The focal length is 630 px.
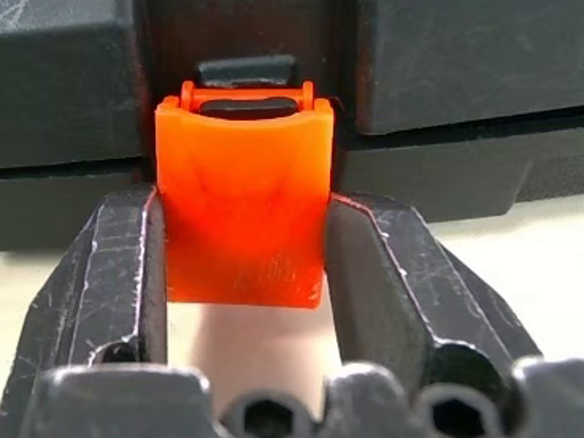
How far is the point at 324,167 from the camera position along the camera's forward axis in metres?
0.100

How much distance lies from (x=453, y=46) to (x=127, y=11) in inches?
1.95

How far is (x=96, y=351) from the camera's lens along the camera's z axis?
5.9 centimetres

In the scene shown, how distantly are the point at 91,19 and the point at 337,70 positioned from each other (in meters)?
0.042

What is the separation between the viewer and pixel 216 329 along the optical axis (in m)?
0.119

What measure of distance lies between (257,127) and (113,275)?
37 millimetres

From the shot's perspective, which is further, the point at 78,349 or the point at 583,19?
the point at 583,19

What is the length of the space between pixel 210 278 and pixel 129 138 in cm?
2.8

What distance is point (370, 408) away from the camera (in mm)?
56

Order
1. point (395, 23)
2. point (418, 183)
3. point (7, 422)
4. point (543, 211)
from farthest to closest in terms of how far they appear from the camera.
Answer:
point (543, 211), point (418, 183), point (395, 23), point (7, 422)

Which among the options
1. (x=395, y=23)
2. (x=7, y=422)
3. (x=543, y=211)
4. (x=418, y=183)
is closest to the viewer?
(x=7, y=422)

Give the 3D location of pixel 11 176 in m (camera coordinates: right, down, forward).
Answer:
(-0.050, -0.008, 0.107)

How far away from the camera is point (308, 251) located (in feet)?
0.351

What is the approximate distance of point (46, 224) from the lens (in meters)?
0.117

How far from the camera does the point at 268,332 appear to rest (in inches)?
4.68

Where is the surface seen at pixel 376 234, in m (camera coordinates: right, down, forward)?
(0.011, 0.002, 0.083)

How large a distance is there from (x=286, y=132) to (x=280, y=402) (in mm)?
49

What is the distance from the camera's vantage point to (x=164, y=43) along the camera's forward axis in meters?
0.100

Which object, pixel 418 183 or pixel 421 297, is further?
pixel 418 183

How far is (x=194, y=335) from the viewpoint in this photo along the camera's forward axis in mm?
118

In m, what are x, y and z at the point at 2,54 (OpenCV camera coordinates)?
(-0.044, -0.025, 0.089)

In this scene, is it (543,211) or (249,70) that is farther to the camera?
(543,211)

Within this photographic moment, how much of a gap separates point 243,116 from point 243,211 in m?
0.015
